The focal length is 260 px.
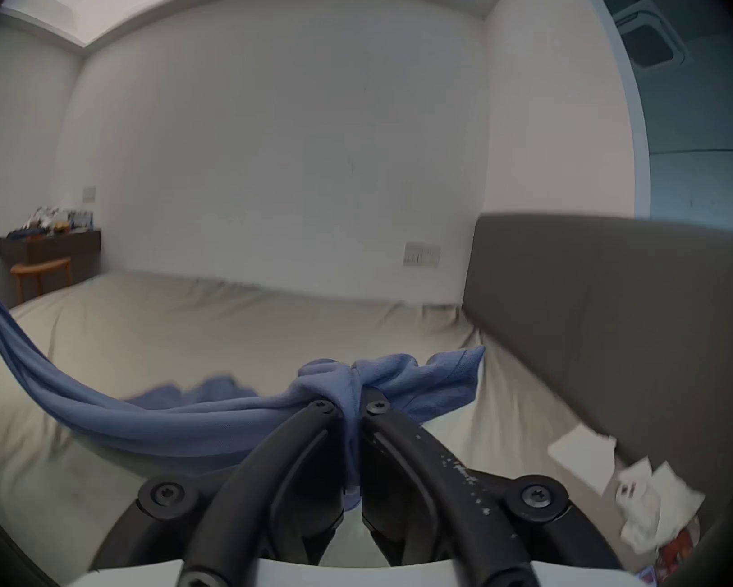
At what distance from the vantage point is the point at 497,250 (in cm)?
94.4

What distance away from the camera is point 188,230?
1092mm

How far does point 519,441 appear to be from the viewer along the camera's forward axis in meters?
0.407

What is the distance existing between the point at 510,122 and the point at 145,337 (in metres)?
1.611

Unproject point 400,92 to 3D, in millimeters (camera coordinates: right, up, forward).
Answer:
(176, 974, 988)

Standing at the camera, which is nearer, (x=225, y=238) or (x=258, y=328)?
(x=258, y=328)

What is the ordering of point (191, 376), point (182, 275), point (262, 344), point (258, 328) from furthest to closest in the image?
point (182, 275) → point (258, 328) → point (262, 344) → point (191, 376)

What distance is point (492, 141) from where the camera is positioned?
1.043m

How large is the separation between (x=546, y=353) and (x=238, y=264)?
4.326 feet

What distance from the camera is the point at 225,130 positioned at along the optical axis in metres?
0.970

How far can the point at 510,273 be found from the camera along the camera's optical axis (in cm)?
84.3

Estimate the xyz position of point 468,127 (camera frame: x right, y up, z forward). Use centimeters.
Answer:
(52.6, 83.0, 104.9)

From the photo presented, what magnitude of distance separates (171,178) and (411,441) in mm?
1545

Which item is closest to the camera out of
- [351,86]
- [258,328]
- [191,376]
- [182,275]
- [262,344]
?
[191,376]

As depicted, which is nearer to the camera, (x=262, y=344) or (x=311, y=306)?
(x=262, y=344)

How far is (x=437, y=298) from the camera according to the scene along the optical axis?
4.185 ft

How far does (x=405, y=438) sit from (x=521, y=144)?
3.843 feet

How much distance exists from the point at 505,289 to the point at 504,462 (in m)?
0.663

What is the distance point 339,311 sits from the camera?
3.402 ft

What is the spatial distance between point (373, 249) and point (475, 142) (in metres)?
0.766

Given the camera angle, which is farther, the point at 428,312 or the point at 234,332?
the point at 428,312

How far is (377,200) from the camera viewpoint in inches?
44.48

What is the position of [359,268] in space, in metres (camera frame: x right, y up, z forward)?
(-0.035, 0.120, 1.209)
